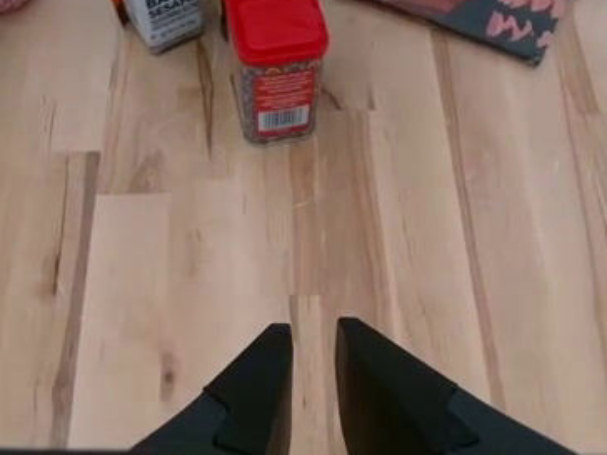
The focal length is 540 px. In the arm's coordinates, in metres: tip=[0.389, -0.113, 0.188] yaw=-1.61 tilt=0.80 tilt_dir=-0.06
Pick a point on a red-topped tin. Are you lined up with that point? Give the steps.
Red-topped tin: at (277, 30)
Spot straight below the gripper: (283, 449)
Offset right in the image ≈ -0.005 m
Offset up in the image ≈ 0.192 m
Image right, in the arm's axes = (cos(yaw), sin(yaw)) = (cos(-1.61), sin(-1.61)) = (-0.039, -0.999)
Image up, in the arm's axes = (-sin(yaw), cos(yaw)) = (0.999, -0.039)
Move = offset right · image right + offset up · image up = -0.005 · (-0.039, -0.999) + 0.192 · (0.999, -0.039) = (0.192, -0.002) m
Goal = tip + move = (0.389, -0.113) + (0.192, -0.002) = (0.581, -0.115) m
Distance to move = √(0.192² + (-0.002)²) = 0.192 m
Lined up (within 0.02 m)? 0.192 ≥ 0.02, so no
